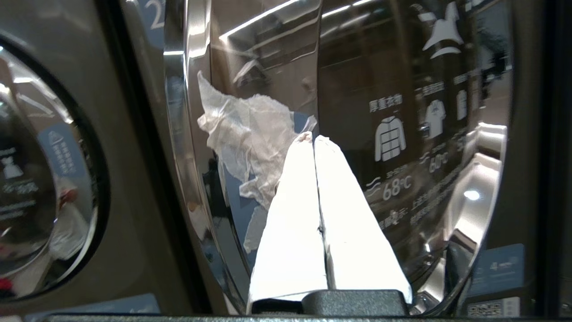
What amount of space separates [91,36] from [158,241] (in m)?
0.382

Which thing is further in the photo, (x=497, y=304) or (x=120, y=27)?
(x=497, y=304)

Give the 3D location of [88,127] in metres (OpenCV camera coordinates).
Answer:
(-0.344, -0.064, 0.510)

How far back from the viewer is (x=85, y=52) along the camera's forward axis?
0.483 metres

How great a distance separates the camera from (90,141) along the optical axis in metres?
0.511

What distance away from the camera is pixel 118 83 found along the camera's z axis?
501mm

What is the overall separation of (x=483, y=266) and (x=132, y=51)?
72.8 cm

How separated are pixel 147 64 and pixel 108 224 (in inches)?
12.15

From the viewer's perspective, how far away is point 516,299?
57.0cm

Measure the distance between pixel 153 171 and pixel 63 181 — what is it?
14.3 cm

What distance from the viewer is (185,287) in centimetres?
61.5

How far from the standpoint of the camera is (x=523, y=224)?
1.747 ft

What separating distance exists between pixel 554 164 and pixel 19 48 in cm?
92.1

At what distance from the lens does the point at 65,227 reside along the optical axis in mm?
554

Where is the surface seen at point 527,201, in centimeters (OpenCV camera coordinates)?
(43.3, 6.6, 52.7)

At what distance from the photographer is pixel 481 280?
553 millimetres

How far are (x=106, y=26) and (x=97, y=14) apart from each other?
21 mm

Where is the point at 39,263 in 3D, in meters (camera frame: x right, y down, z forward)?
(-0.485, 0.195, 0.576)

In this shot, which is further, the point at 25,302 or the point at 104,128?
the point at 25,302

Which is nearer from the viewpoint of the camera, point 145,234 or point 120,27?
point 120,27

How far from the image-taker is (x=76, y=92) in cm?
49.6
